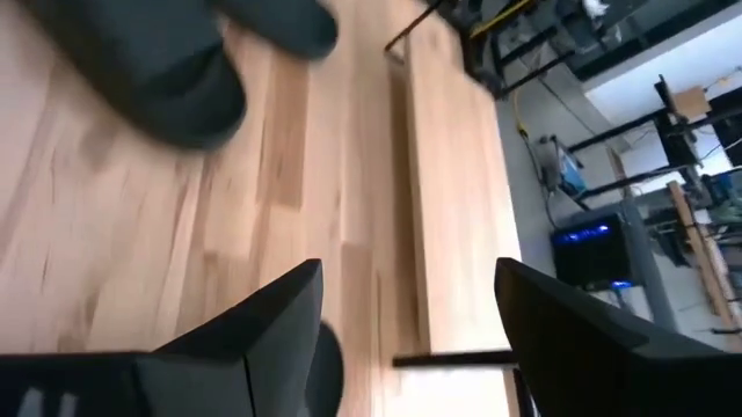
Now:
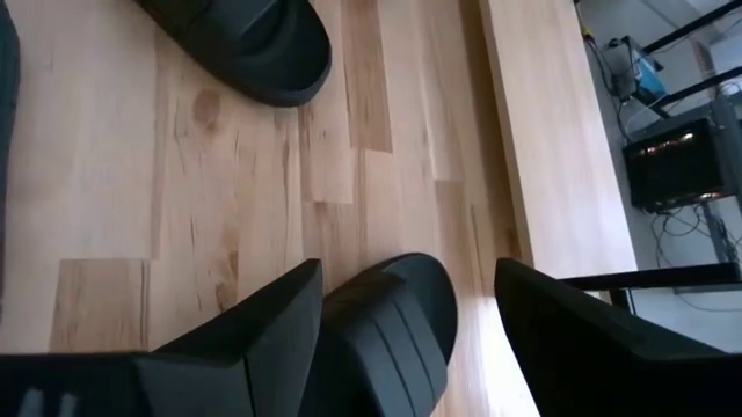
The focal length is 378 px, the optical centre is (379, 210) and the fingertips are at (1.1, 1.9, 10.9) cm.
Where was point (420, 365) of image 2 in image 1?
out of view
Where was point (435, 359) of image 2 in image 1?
out of view
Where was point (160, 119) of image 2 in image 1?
[37, 145]
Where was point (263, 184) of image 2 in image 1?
[148, 227]
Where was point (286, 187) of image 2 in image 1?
[175, 232]
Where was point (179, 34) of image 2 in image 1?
[80, 63]
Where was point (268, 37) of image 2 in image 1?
[184, 86]
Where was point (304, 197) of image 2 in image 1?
[193, 245]
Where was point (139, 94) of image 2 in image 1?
[20, 116]
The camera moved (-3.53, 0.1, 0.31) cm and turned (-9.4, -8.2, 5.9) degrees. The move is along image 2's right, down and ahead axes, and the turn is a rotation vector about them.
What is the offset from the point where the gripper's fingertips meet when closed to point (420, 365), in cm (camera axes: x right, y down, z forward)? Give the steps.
In image 1: out of view, so can't triangulate
Estimated depth ≈ 22.5 cm
Right of the camera = (x − centre x) × depth ÷ focal length = (420 − 379) × 22.5 ÷ 378 = 2.4 cm
Down from the camera = (y − centre y) × depth ÷ focal length = (365 − 210) × 22.5 ÷ 378 = 9.2 cm
Offset = (right, down, depth) − fingertips = (2.4, 9.2, 22.5) − (1.1, 1.9, 10.9) = (1.3, 7.3, 11.6) cm
Between the fingers? no
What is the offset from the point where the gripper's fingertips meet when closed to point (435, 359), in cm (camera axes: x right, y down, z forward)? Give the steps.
In image 1: out of view, so can't triangulate
Estimated depth ≈ 23.9 cm
Right of the camera = (x − centre x) × depth ÷ focal length = (435 − 379) × 23.9 ÷ 378 = 3.5 cm
Down from the camera = (y − centre y) × depth ÷ focal length = (359 − 210) × 23.9 ÷ 378 = 9.4 cm
Offset = (right, down, depth) − fingertips = (3.5, 9.4, 23.9) − (1.1, 1.9, 10.9) = (2.4, 7.5, 13.0) cm
Between the fingers? no
